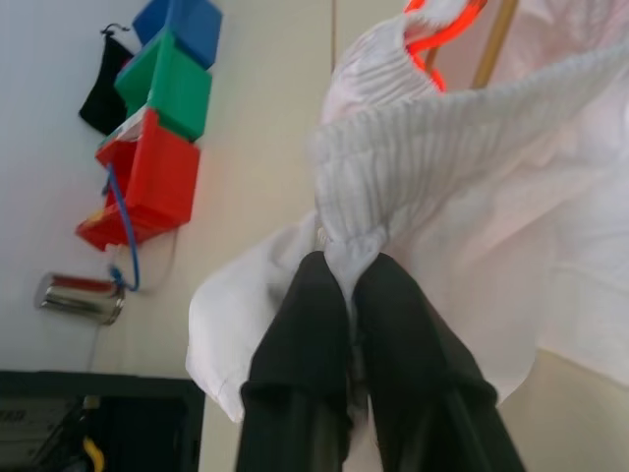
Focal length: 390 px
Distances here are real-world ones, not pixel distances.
Operator: What is the Euclidean distance between pixel 229,55 and pixel 134,190? Tell me briefly.
Robot: roughly 9.4 in
Operator: Estimate the camera's range to pixel 169,51. Tell me briefly.
Robot: Looks like 19.4 in.
Operator: Which has the larger depth value, pixel 134,190 or pixel 85,359? Tell me briefly.
Robot: Pixel 85,359, by depth.
